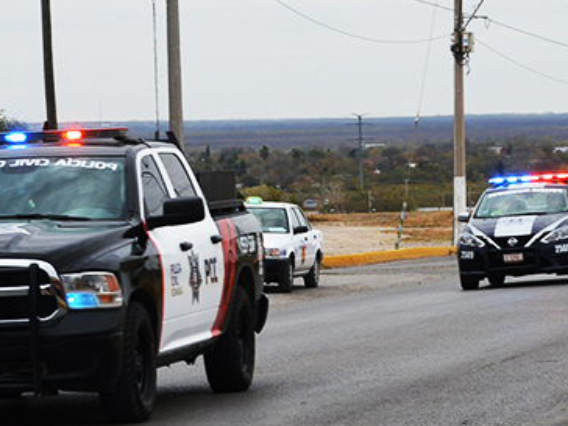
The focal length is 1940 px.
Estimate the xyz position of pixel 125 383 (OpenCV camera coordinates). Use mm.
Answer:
(-1023, 1097, 12494)

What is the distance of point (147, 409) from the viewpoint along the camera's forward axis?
12.9 m

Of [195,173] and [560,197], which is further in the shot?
[560,197]

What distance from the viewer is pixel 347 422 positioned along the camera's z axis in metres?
12.8

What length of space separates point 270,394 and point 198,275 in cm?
128

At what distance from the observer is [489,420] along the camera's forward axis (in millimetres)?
12812

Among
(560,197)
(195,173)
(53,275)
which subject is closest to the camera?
(53,275)

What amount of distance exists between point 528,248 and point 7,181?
1808 cm

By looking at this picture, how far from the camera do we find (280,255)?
33.1 metres

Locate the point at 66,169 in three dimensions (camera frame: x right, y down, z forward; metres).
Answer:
(-1.53, -0.31, 13.51)

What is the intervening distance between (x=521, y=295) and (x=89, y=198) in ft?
49.2

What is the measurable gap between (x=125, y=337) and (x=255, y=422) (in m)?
1.12

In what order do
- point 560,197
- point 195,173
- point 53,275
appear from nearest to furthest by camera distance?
1. point 53,275
2. point 195,173
3. point 560,197

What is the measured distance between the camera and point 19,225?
42.0 feet

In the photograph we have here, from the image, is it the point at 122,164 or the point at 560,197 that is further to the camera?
the point at 560,197

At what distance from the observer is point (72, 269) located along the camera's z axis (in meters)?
12.2

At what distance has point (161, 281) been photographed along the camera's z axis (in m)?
13.0

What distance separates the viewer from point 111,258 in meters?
12.4

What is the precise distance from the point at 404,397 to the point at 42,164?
3.14 metres

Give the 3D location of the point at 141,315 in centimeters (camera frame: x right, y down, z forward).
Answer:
(-94, 67, 1267)

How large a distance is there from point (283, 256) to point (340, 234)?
88.2 ft

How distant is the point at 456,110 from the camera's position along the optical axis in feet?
170
